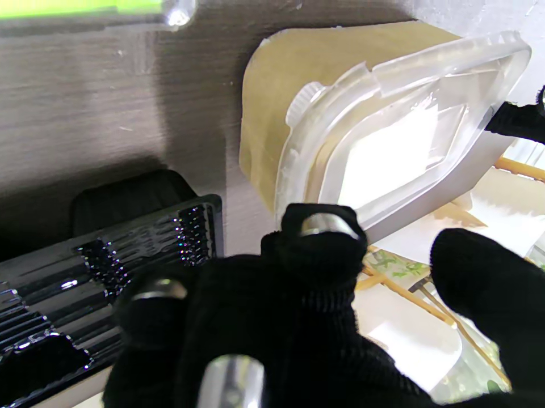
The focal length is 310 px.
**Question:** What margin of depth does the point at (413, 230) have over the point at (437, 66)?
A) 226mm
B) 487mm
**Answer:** B) 487mm

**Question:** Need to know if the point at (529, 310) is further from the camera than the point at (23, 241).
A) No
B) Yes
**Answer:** A) No

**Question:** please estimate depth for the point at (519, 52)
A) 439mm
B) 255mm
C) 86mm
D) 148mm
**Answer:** D) 148mm

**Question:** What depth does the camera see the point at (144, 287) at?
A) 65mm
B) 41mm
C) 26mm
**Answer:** A) 65mm

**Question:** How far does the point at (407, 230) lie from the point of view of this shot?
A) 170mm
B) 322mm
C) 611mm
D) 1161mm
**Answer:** C) 611mm

